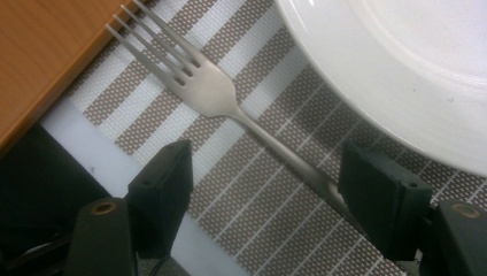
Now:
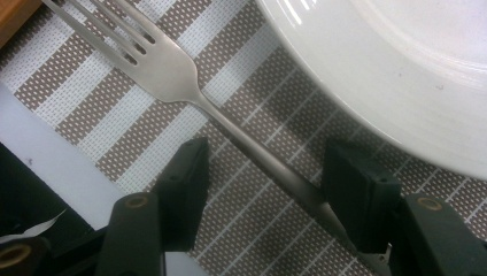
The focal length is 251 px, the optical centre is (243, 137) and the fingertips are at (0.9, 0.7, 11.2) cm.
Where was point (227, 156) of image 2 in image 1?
[261, 163]
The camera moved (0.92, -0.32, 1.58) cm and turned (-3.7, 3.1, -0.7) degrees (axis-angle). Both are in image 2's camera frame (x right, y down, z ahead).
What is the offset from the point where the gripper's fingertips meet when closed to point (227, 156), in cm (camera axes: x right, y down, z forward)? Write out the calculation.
Same point in image 1: (261, 163)
Lens distortion: small
Without the rotation = (261, 163) rotated by (3.7, -3.1, 0.7) degrees = (247, 147)
Disparity in x = 247 - 227 = 20 px
Pixels from centre = 247 - 243 = 4 px
Depth = (focal length × move right - pixels from centre × move ahead) / disparity = (251 × 0.92 - 4 × 1.58) / 20 = (230.92 - 6.32) / 20 = 224.6 / 20 = 11.2 cm
Right of the camera = (x - centre x) × depth / focal length = (227 - 243) × 11.2 / 251 = -0.7 cm
Down from the camera = (y - centre y) × depth / focal length = (156 - 137) × 11.2 / 251 = 0.8 cm
From the fingertips = (right, down, depth) - fingertips = (-0.7, 0.8, 11.2) - (0.9, 0.7, 11.2) = (-1.6, 0.1, 0.0) cm
Would the fingertips close on that exact spot? yes
